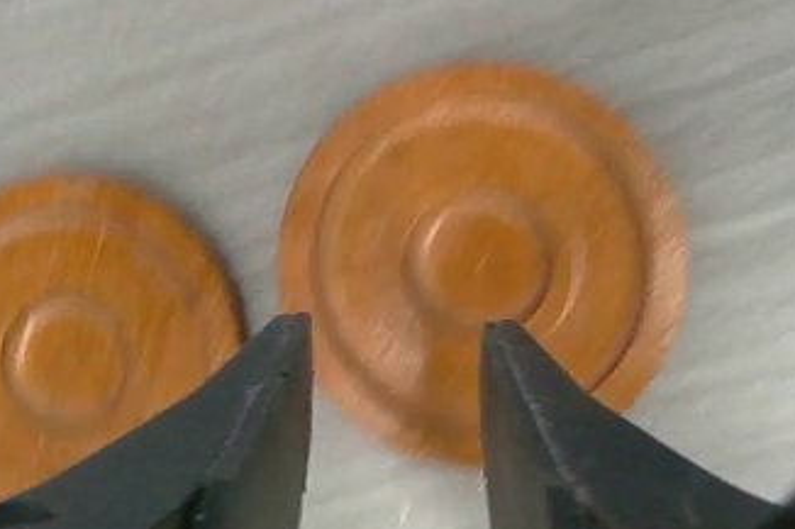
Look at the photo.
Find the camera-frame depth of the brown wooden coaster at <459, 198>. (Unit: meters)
0.259 m.
